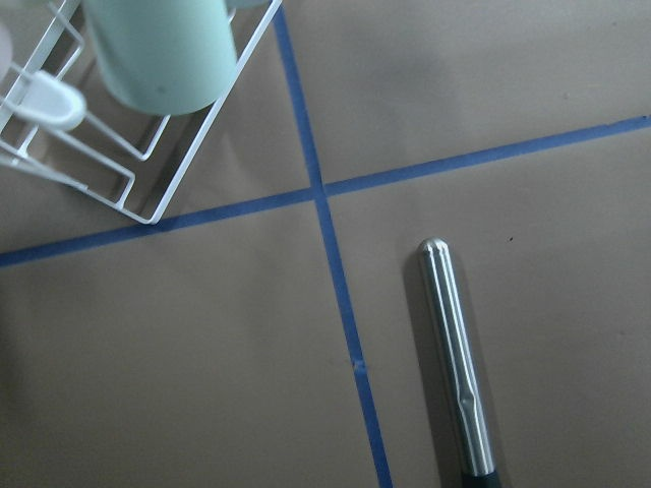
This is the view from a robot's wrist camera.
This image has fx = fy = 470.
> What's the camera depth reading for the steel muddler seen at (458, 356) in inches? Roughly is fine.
About 14 inches.
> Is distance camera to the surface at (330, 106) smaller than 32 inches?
Yep.
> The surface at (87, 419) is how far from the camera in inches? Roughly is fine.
About 13 inches.
